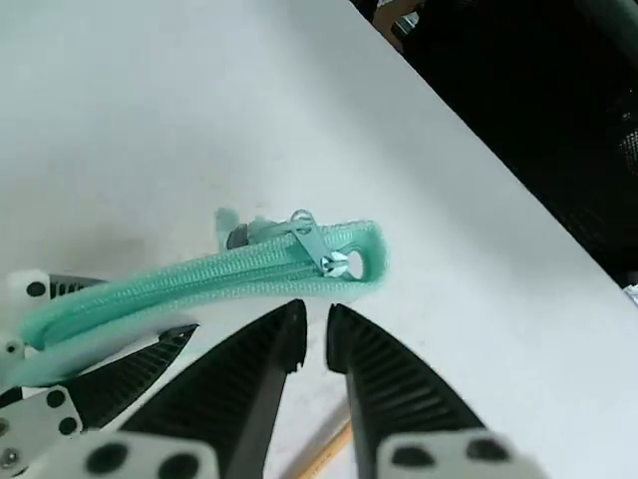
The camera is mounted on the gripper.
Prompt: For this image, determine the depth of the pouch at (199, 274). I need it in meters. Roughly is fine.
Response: about 0.16 meters

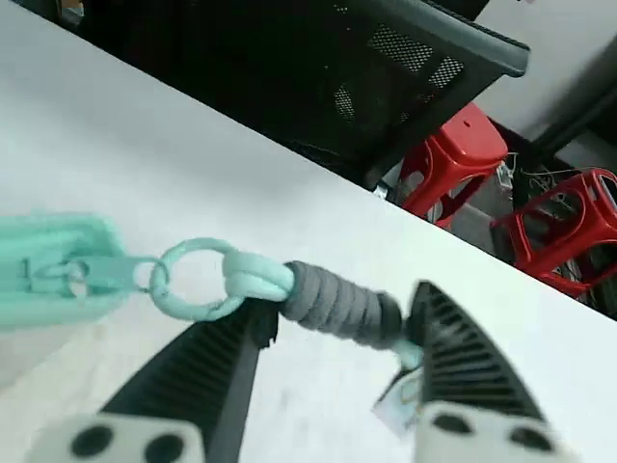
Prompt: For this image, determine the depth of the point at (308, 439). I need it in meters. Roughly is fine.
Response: about 0.30 meters

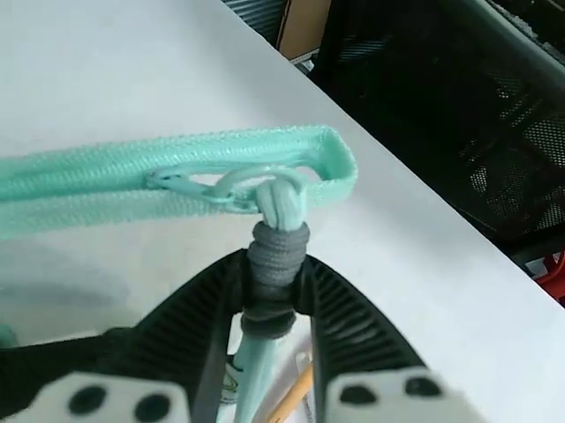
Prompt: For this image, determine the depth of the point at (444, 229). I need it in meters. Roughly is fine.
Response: about 0.44 meters

